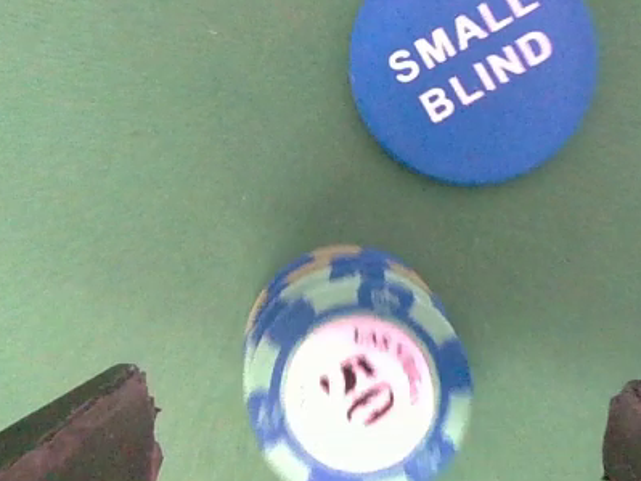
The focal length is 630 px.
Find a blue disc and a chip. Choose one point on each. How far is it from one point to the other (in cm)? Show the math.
Blue disc: at (476, 50), depth: about 12.2 cm
Chip: at (357, 386), depth: about 11.1 cm
Gap in the image plane: about 6.5 cm
Depth gap = 12.2 - 11.1 = 1.1 cm
Straight-line distance = sqrt(gap in the image plane^2 + depth gap^2) = sqrt(6.5^2 + 1.1^2) = 6.6 cm
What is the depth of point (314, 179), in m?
0.125
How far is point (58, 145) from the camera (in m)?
0.124
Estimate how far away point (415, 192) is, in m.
0.126
